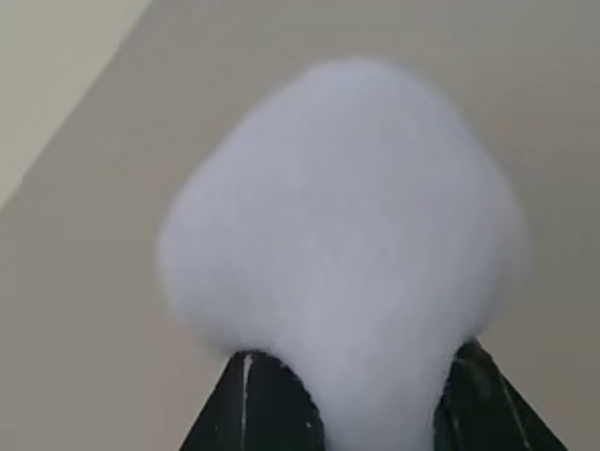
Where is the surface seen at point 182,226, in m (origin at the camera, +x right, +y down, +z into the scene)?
(-0.014, 0.000, 0.090)

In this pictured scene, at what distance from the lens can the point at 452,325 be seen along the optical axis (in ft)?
0.242

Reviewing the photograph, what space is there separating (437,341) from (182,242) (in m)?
0.032

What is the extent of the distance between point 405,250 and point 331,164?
0.041 ft

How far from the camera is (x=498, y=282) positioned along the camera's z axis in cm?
8.0

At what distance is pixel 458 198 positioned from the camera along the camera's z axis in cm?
7.9

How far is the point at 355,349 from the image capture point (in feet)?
0.232

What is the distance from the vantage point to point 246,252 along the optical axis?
8.1 centimetres

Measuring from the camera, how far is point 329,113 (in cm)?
8.5

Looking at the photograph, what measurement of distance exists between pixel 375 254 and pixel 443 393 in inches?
0.57

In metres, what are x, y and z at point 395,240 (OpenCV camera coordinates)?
(0.009, 0.002, 0.076)

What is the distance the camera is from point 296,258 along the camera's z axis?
0.254 ft

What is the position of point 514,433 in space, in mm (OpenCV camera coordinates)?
(18, 18, 67)

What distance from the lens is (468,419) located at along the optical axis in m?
0.068

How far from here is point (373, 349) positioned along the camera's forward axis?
0.231 feet
